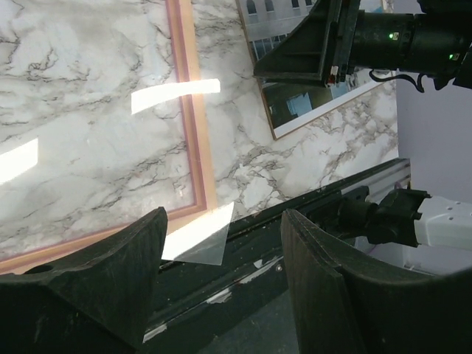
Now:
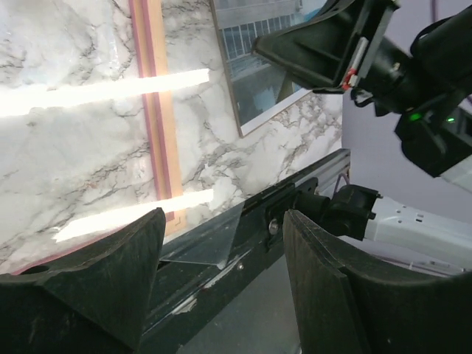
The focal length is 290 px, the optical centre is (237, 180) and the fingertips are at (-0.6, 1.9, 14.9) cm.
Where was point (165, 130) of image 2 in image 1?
[200, 130]
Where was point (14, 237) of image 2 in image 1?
[74, 211]
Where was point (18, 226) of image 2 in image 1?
[78, 202]
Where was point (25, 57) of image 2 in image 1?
[89, 73]
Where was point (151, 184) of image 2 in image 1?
[188, 177]
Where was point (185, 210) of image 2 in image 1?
[219, 205]
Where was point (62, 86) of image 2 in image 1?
[114, 94]
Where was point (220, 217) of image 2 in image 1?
[256, 217]
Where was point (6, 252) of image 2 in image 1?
[68, 222]
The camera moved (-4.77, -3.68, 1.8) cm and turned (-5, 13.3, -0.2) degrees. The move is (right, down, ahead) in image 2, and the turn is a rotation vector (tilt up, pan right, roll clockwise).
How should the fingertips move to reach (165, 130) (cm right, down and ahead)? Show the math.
In image 1: (200, 130)
Lens distortion: small
Corrected for the turn = (200, 130) rotated by (5, -13.3, 0.2) degrees = (127, 99)
Disparity in x = 127 - 165 = -38 px
Pixels from centre = 127 - 237 = -110 px
Depth = (focal length * move right - pixels from centre * move ahead) / disparity = (290 * (-4.77) - (-110) * 1.8) / (-38) = (-1383.3 - (-198)) / (-38) = -1185.3 / (-38) = 31.2 cm
Right of the camera = (x - centre x) * depth / focal length = (165 - 237) * 31.2 / 290 = -7.7 cm
Down from the camera = (y - centre y) * depth / focal length = (130 - 180) * 31.2 / 290 = -5.4 cm
From the fingertips = (right, down, depth) - fingertips = (-7.7, -5.4, 31.2) - (-0.6, 1.9, 14.9) = (-7.1, -7.3, 16.3) cm
Between the fingers? no
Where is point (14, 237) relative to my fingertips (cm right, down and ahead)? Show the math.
In image 1: (74, 211)
Lens distortion: small
Corrected for the turn = (74, 211) rotated by (5, -13.3, 0.2) degrees = (-29, 188)
Disparity in y = 188 - 237 = -49 px
Pixels from centre = 188 - 180 = 8 px
Depth = (focal length * move down - pixels from centre * move ahead) / disparity = (290 * (-3.68) - 8 * 1.8) / (-49) = (-1067.2 - 14.4) / (-49) = -1081.6 / (-49) = 22.1 cm
Right of the camera: about -17.3 cm
Down from the camera: about 4.4 cm
From the fingertips = (right, down, depth) - fingertips = (-17.3, 4.4, 22.1) - (-0.6, 1.9, 14.9) = (-16.7, 2.5, 7.2) cm
Between the fingers? no
